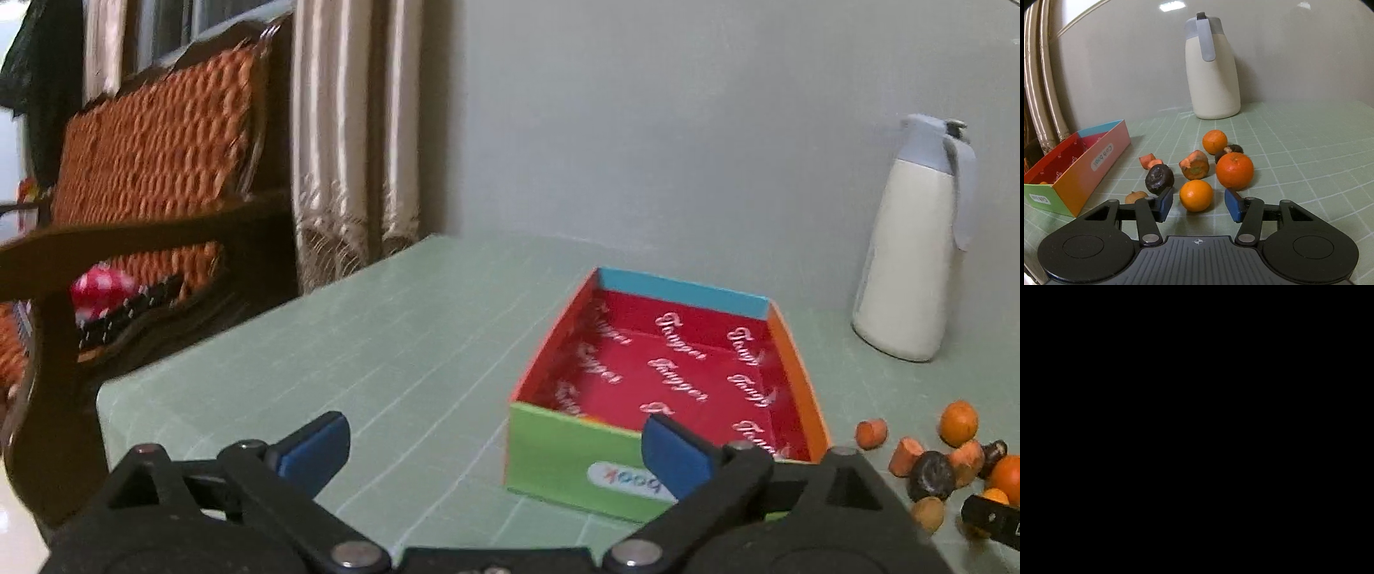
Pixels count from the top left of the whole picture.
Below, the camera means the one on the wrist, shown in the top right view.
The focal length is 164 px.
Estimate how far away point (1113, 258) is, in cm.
4.1
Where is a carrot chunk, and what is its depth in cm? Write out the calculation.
Location: (1195, 167)
Edges: (1183, 176), (1207, 158)
Span in the image = √((1207 - 1183)² + (176 - 158)²) = 30 px
True span ≈ 3.6 cm
Depth = focal length · true span / span in the image = 164 · 3.6 / 30 = 19.7 cm
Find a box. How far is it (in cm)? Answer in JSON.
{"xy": [1089, 166], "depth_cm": 21.2}
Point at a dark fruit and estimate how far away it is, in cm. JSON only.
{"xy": [1159, 180], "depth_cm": 18.1}
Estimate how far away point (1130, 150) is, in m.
0.326
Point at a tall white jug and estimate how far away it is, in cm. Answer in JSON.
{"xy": [1212, 72], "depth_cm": 33.4}
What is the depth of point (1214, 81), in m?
0.345
